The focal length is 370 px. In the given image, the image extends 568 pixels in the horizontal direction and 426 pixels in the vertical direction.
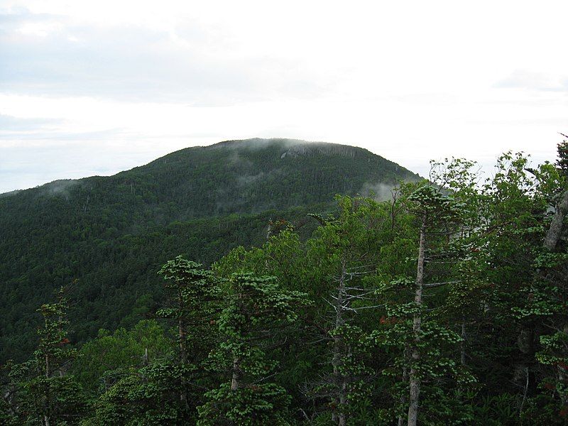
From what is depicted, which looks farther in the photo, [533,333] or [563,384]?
[533,333]

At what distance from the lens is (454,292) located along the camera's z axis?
1277 centimetres

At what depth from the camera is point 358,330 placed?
13.0 metres

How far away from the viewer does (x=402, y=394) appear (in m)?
12.2

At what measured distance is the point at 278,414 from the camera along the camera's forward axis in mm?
12711

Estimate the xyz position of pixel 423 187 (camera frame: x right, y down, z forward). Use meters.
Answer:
(4.00, -0.72, 10.72)

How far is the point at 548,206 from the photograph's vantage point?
17.5 metres

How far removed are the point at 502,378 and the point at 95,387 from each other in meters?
39.5

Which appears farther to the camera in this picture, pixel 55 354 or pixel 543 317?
pixel 55 354

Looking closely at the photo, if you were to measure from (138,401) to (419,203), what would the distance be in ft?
44.8

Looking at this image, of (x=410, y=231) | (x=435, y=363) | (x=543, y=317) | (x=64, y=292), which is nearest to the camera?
(x=435, y=363)

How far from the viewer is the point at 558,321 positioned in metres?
13.7

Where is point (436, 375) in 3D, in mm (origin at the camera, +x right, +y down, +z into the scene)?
(4490, 4804, 11031)

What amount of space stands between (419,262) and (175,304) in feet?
31.8

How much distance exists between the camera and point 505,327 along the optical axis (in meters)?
17.5

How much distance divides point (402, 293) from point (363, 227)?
3.29 meters

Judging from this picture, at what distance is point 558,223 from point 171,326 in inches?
646

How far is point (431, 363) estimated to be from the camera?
1134cm

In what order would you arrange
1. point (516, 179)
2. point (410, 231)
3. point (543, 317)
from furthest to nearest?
point (516, 179), point (410, 231), point (543, 317)

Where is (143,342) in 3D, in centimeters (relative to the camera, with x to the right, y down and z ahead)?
(-1768, 1634, 4719)

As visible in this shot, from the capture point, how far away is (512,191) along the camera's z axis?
19.2 metres

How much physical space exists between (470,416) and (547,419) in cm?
270

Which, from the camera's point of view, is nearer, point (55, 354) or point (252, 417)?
point (252, 417)
